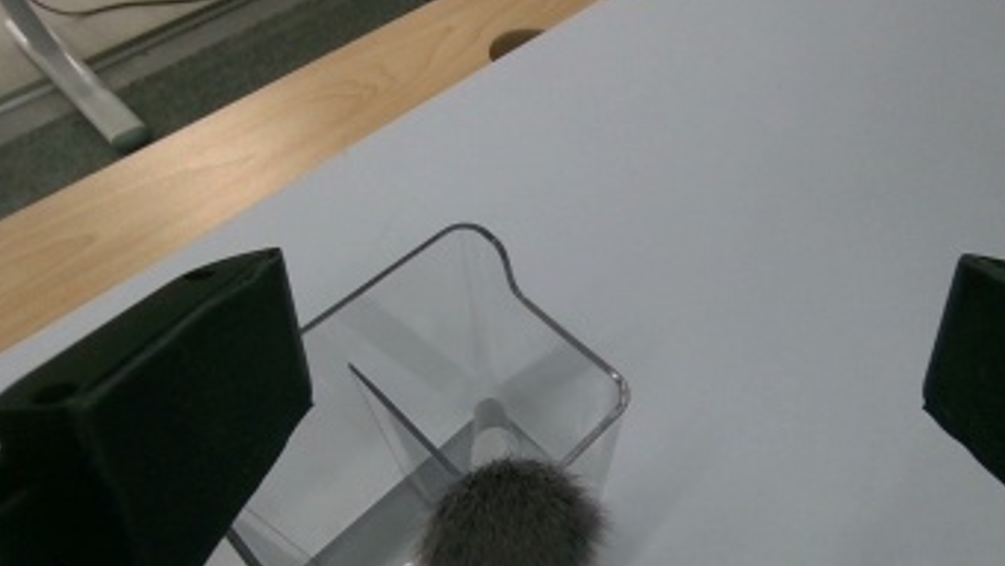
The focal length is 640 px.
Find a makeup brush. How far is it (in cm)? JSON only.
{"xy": [514, 535], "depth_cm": 9.3}
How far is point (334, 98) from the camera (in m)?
0.370
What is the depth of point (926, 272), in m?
0.291
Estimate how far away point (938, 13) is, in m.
0.405
